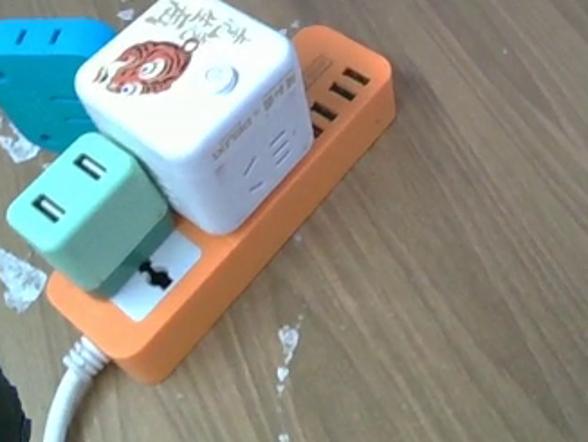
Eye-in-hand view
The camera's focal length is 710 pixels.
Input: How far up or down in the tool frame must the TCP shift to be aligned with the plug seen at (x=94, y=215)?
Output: Down: 4.6 cm
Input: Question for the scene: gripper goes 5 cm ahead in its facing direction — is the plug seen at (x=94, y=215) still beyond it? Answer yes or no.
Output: Yes
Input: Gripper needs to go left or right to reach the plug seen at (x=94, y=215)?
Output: Left
